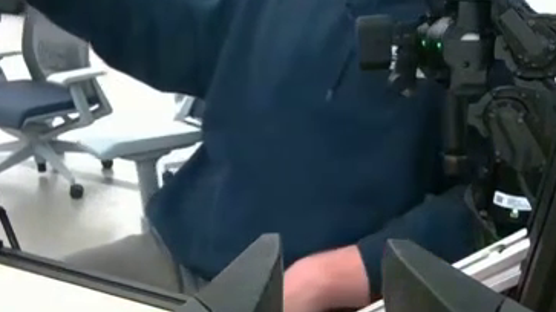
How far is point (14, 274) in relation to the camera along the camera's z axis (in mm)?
395

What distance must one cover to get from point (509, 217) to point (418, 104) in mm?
148

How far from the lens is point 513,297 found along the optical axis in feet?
0.941

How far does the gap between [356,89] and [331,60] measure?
41mm

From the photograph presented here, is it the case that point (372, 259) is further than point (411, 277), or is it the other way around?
point (372, 259)

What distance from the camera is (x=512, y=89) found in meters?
0.472

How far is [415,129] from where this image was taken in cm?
51.4

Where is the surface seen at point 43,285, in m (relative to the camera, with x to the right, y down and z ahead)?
(-0.183, 0.101, 0.388)

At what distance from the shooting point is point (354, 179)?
52.2 centimetres

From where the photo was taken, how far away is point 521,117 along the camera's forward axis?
1.524 feet

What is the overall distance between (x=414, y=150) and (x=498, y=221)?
0.113 m

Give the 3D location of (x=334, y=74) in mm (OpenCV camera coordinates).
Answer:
(61, -87, 531)

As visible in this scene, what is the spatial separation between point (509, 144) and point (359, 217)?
0.541ft

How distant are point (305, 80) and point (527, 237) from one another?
1.012 ft

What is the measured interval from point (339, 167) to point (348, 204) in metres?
0.040

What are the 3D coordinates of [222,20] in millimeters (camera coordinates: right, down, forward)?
(-66, -164, 607)

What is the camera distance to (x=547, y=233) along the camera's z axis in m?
0.254

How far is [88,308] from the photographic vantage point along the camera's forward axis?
37.1 centimetres

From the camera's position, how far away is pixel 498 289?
29.6 centimetres
